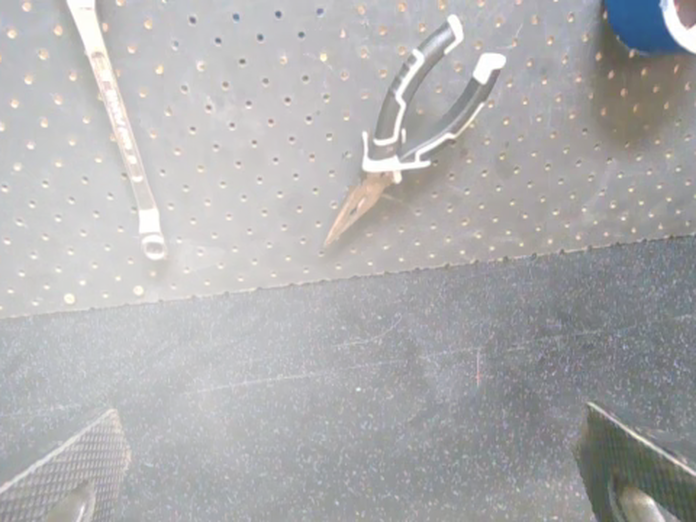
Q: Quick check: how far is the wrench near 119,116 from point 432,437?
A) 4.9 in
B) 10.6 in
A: B)
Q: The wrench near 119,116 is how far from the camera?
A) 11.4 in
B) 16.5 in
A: A)
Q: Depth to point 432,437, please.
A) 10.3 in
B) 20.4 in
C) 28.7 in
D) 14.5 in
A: A)
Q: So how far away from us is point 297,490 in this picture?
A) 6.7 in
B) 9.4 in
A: B)
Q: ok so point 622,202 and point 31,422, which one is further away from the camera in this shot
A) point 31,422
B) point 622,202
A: B)
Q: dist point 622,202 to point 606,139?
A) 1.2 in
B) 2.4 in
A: B)
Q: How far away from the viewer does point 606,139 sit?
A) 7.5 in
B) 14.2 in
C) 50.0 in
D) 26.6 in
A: B)
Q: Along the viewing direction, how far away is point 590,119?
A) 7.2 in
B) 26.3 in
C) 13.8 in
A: C)
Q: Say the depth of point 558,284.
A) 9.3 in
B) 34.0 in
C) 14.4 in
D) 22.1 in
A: C)
